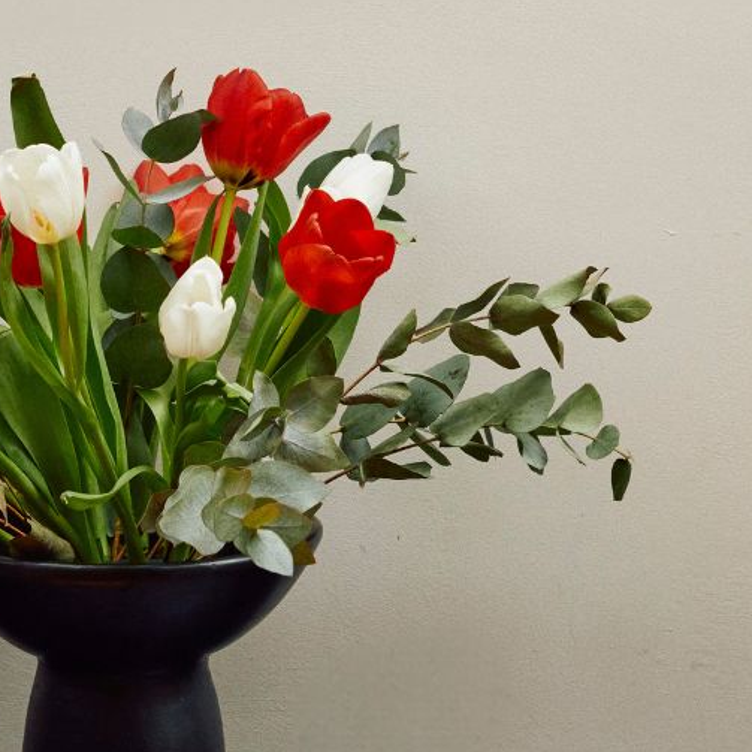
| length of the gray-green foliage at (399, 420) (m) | 0.3 |
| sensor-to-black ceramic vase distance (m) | 1.5 |
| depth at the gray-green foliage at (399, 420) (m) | 1.5 |
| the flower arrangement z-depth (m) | 1.5 |
